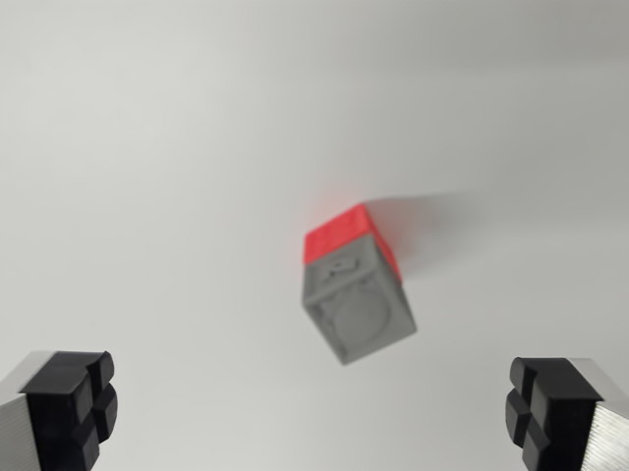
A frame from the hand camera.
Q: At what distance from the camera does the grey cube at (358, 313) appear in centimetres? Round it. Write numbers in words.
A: thirty-one centimetres
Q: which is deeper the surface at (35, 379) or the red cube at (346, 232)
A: the red cube at (346, 232)
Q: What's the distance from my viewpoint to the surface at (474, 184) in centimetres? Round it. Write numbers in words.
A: thirty-eight centimetres
